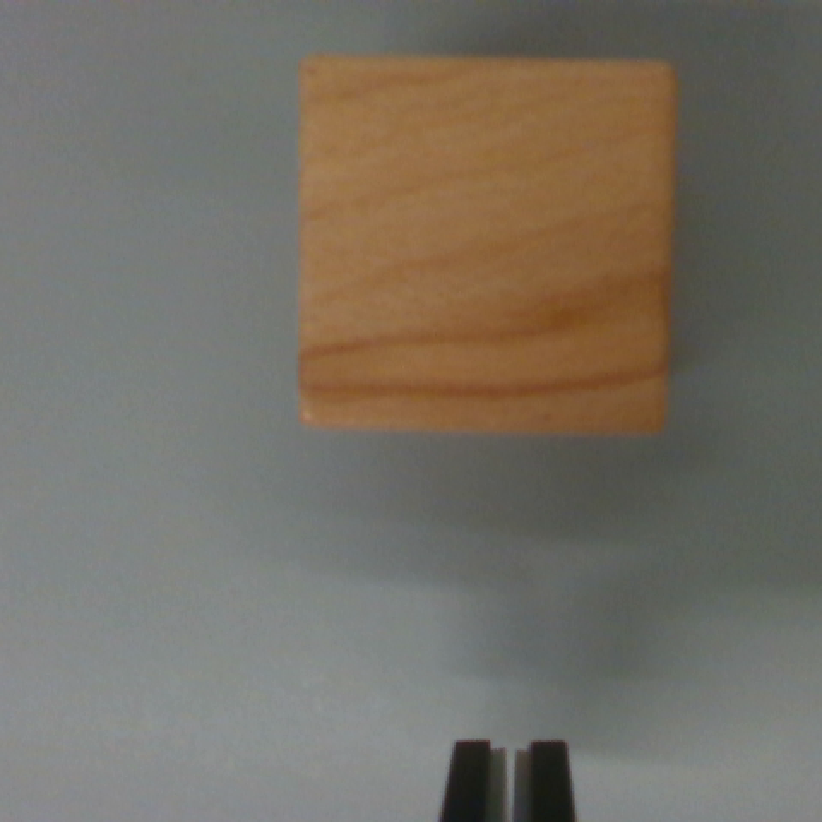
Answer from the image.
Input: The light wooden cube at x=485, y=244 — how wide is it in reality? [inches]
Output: Looks like 1.7 inches.
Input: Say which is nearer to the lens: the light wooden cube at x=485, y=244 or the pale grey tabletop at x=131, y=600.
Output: The light wooden cube sits closer.
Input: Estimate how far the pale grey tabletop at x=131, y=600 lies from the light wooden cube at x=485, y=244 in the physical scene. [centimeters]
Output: It comes to 9.0 centimeters.
